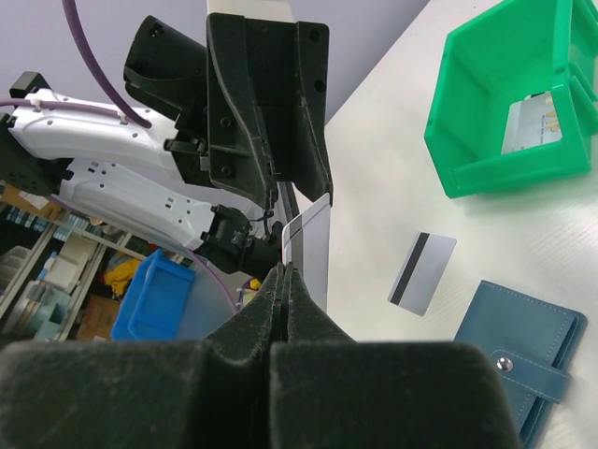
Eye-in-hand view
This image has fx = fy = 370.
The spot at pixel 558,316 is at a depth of 25 centimetres.
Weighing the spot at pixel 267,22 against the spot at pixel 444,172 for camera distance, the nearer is the spot at pixel 267,22.
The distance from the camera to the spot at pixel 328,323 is 9 centimetres.
